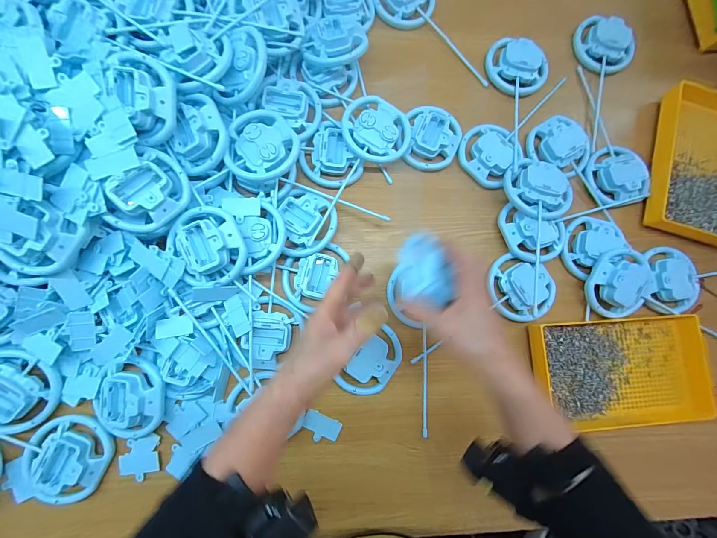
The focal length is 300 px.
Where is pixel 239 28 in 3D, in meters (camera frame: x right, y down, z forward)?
(-0.165, -0.333, 0.419)

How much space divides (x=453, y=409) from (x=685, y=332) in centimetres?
39.2

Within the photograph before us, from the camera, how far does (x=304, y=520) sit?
24.5 cm

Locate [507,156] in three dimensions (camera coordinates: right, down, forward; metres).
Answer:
(0.236, -0.179, 0.478)

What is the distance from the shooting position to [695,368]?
46.8cm

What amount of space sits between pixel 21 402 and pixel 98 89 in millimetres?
394

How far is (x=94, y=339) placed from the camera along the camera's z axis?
404mm

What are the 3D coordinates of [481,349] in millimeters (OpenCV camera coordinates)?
(115, 75, 283)

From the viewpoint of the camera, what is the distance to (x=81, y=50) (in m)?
0.379

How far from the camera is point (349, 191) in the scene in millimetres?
478

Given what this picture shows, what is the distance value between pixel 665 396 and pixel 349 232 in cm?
55.7

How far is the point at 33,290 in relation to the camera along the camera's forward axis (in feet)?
1.226

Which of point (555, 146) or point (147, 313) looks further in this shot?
point (555, 146)

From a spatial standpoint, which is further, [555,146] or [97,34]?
[555,146]

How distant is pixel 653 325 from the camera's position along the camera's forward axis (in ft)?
1.592

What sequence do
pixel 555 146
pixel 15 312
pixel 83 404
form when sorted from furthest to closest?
pixel 555 146, pixel 83 404, pixel 15 312

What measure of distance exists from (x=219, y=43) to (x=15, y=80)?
0.231 m

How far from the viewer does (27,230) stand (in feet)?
1.100

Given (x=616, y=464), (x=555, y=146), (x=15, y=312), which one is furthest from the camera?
(x=616, y=464)

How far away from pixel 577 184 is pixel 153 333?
2.313 feet

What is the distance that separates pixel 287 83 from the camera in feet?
1.461

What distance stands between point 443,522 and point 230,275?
1.487 ft

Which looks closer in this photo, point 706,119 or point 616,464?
point 706,119
